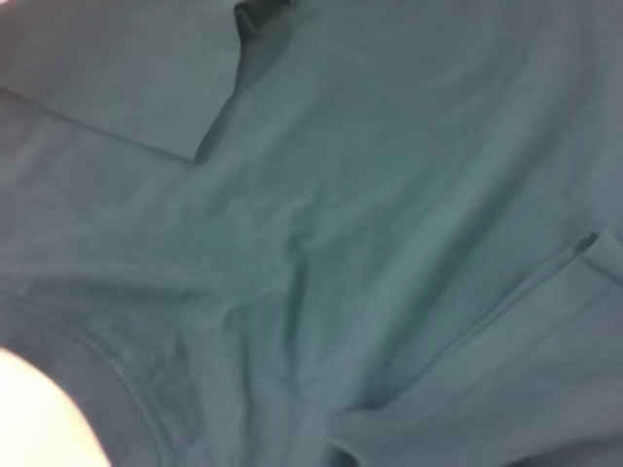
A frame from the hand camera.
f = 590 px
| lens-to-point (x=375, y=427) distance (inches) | 10.9 |
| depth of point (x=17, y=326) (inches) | 11.8 |
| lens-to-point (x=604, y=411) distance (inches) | 11.3 |
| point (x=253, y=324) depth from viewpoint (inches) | 11.8 |
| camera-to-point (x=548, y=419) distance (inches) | 11.2 |
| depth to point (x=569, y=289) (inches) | 12.3 |
